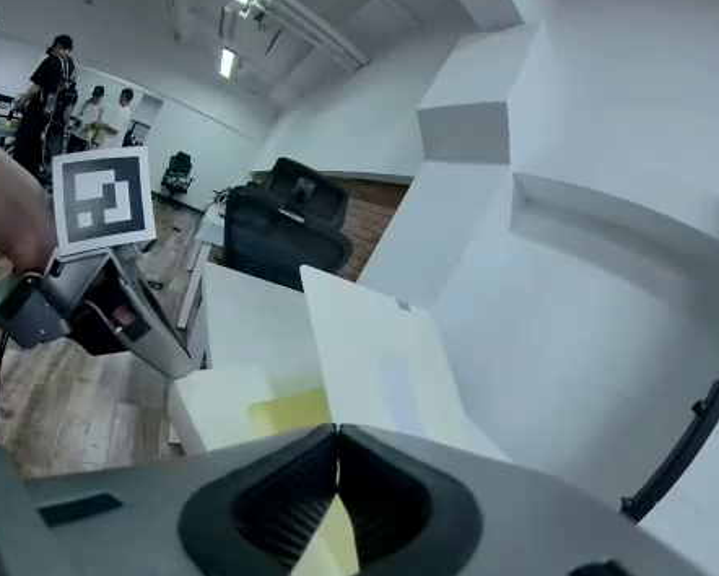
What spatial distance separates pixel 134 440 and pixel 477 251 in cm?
143.6

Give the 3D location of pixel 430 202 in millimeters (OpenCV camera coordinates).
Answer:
(271, -326, 903)

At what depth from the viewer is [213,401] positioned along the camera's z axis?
0.188m

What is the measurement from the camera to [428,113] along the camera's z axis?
0.834 meters

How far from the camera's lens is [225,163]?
4.160 metres

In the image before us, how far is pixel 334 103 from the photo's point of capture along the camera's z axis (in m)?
2.256

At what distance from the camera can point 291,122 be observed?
128.68 inches

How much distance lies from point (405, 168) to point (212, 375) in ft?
4.065

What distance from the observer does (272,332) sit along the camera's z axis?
0.466 metres

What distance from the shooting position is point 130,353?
95.4 cm

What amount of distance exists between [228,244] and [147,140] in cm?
501.4

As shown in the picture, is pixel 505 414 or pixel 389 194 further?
pixel 389 194

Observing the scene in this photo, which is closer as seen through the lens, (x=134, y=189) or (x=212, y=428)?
(x=134, y=189)

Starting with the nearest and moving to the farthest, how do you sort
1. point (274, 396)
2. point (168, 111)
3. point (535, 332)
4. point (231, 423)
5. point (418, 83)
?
point (231, 423) < point (274, 396) < point (535, 332) < point (418, 83) < point (168, 111)

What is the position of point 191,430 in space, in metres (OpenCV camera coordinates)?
(-0.140, 0.119, 0.160)

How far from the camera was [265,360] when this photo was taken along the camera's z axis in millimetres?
373

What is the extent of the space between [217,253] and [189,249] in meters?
1.732
